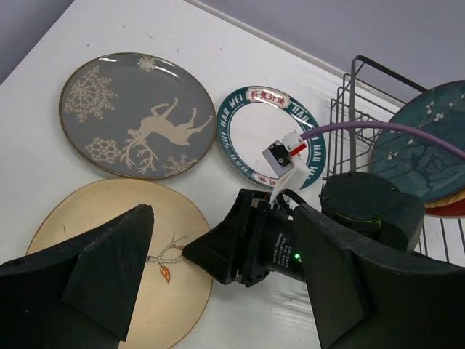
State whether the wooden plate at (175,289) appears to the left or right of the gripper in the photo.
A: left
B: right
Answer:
A: left
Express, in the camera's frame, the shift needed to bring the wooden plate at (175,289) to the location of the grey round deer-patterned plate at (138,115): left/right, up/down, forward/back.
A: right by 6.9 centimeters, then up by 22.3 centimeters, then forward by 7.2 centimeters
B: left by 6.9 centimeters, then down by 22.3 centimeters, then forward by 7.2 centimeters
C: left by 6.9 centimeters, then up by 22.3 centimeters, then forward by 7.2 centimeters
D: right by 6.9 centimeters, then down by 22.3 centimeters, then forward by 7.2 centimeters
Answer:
C: left by 6.9 centimeters, then up by 22.3 centimeters, then forward by 7.2 centimeters
